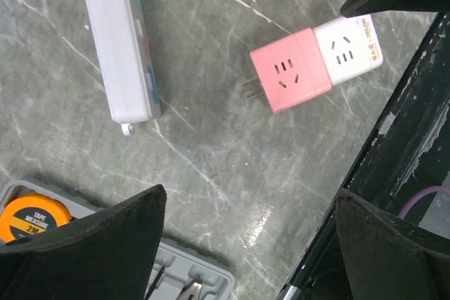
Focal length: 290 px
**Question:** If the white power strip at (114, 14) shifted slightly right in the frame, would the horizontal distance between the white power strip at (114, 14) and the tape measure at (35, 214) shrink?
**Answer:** No.

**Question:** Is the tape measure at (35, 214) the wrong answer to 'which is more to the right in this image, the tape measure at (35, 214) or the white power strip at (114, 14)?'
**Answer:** Yes.

